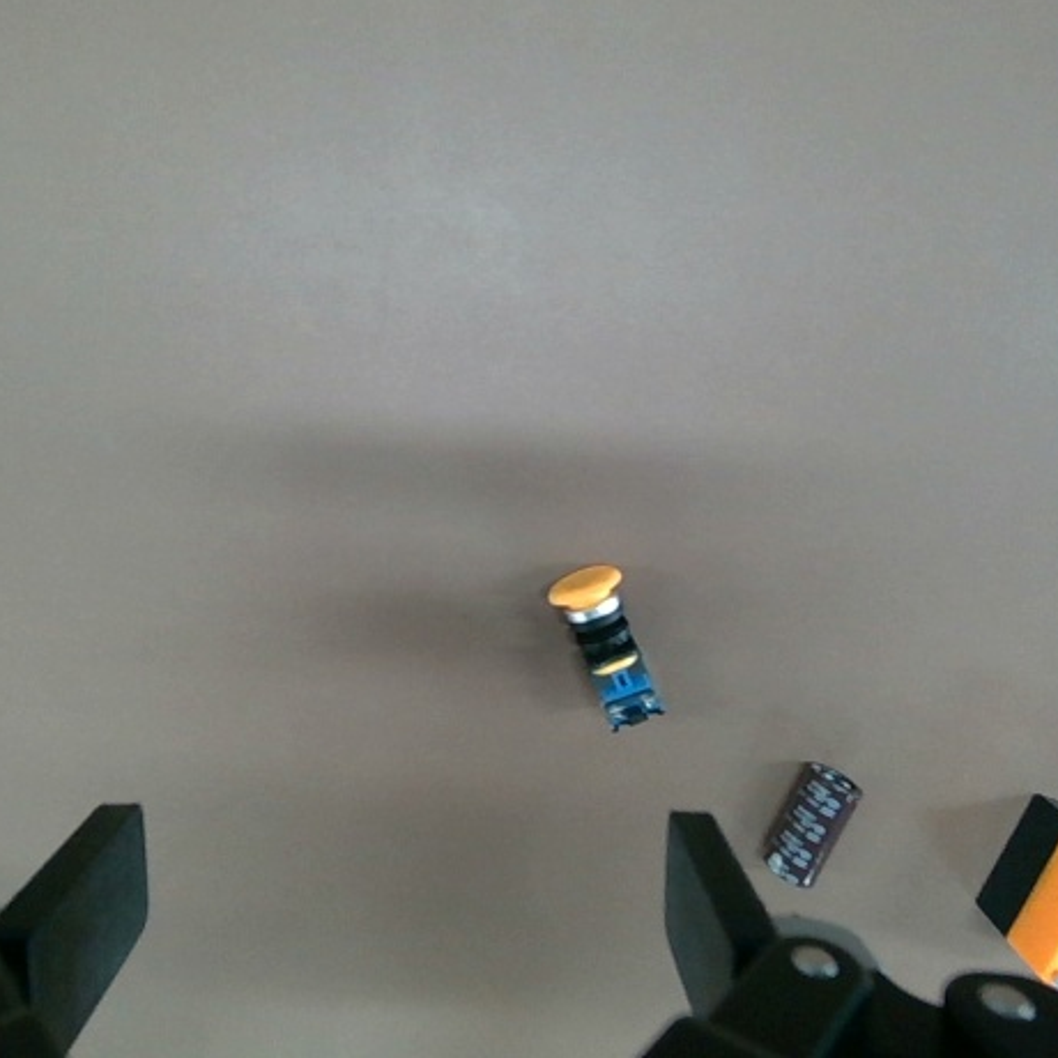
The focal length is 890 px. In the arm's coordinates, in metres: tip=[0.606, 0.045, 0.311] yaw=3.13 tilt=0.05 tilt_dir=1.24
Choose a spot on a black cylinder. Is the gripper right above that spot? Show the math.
Black cylinder: pixel (810, 819)
Spot straight below the gripper: (454, 530)
Gap right in the picture ≈ 0.189 m
Gap up in the picture ≈ -0.157 m
Picture right, in the arm's axes = (cos(yaw), sin(yaw)) = (cos(3.13), sin(3.13)) = (-1.000, 0.012)
Picture up, in the arm's axes = (-sin(yaw), cos(yaw)) = (-0.012, -1.000)
Move = gap right × picture right + gap up × picture up = 0.189 × (-1.000, 0.012) + (-0.157) × (-0.012, -1.000) = (-0.187, 0.159) m
New position = tip + move = (0.606, 0.045) + (-0.187, 0.159) = (0.419, 0.204) m
Distance to move = √((-0.187)² + 0.159²) = 0.245 m
Lined up (within 0.02 m)? 0.245 ≥ 0.02, so no
